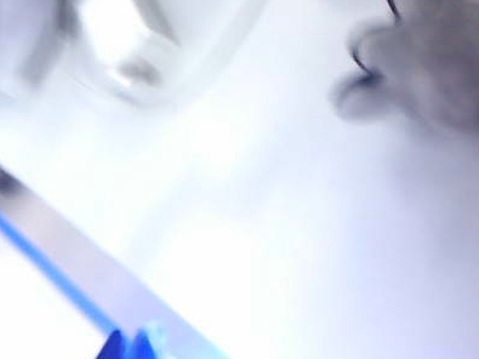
1. By how much should the gripper move forward to bring its tips level with the octopus at pixel (450, 61)?
That'd be 125 mm.
2. From the wrist camera view, is the octopus at pixel (450, 61) on the gripper's left side? True or false?
False.
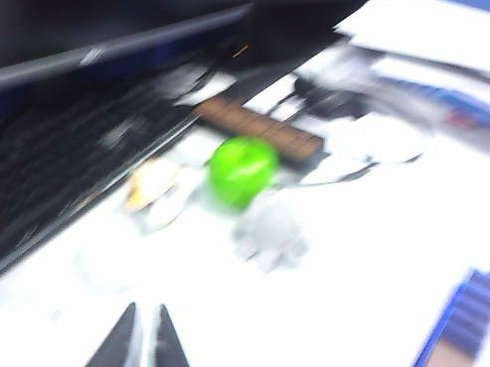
3. By how much should the gripper move forward to bring its tips level with the octopus at pixel (271, 233)?
That'd be 278 mm.
4. From the wrist camera view, is the octopus at pixel (271, 233) on the gripper's left side? True or false?
False.
